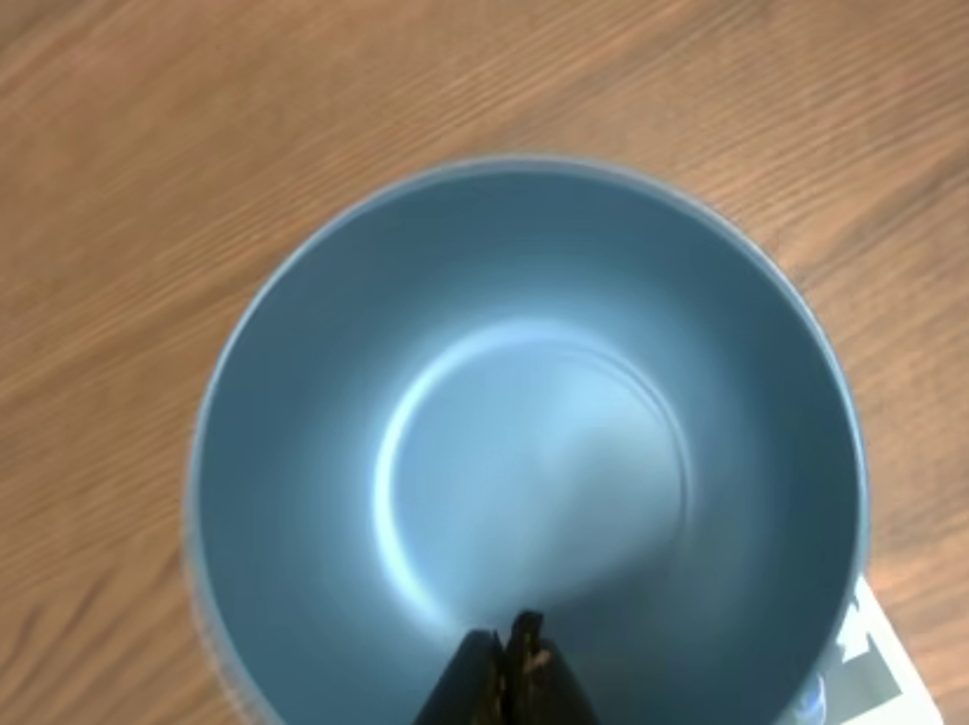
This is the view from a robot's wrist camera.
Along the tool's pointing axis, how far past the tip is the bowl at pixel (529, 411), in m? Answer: 0.154 meters
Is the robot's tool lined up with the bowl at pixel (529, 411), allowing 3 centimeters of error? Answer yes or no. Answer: no
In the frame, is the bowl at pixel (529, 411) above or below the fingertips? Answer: above
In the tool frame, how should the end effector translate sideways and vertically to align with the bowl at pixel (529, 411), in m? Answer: 0.004 meters right and 0.042 meters down
